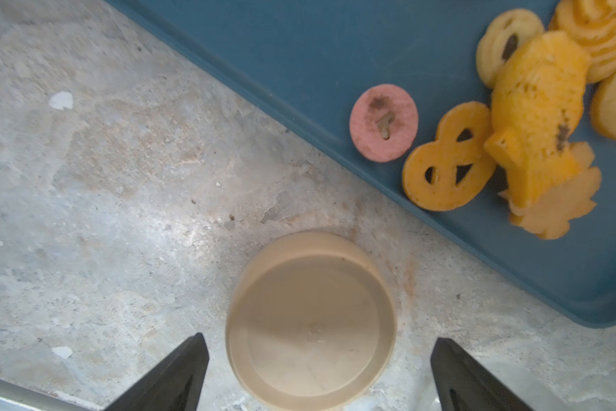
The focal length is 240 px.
Q: Given the gripper's current pointing direction, how far ahead of the fingertips is the blue tray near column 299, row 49?
A: Approximately 56 mm.
Q: To get my fingers lined up with the round tan lid near column 311, row 325, which way and how far do I move sideways?
A: I'd say 4 mm left.
Q: how much to nudge the hand left or right for the blue tray
A: 9 mm left.
Q: How far forward until the jaws are level with the round tan lid near column 311, row 325?
A: Approximately 10 mm.
